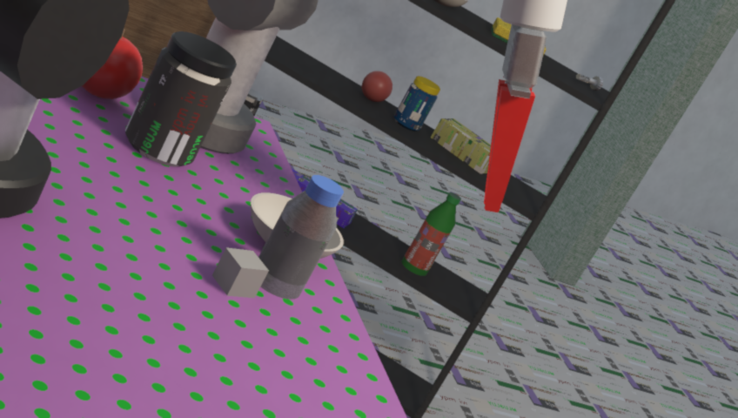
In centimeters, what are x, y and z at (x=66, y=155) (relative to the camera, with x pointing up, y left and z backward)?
(4.8, 27.0, -110.5)

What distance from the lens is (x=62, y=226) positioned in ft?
3.242

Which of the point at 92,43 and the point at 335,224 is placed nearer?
the point at 92,43

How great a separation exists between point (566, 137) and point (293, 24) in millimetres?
3574

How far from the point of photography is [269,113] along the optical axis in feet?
13.105

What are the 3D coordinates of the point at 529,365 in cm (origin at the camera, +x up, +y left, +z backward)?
(-41.0, -42.2, -324.7)

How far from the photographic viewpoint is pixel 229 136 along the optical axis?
50.00 inches

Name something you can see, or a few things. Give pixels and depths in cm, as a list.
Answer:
- block (240,273): 101.3 cm
- bottle (300,238): 104.0 cm

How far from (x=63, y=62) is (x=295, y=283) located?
0.278 meters

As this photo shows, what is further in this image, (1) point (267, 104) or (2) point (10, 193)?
(1) point (267, 104)

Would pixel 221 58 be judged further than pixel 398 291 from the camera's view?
No

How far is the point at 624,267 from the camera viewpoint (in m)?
4.372

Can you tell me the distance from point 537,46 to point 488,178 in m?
0.135

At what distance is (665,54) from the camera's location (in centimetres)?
373.3

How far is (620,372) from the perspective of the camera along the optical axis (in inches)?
138.09

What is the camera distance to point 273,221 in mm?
1178

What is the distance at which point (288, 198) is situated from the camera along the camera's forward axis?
118.9 cm

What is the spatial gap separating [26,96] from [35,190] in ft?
0.251
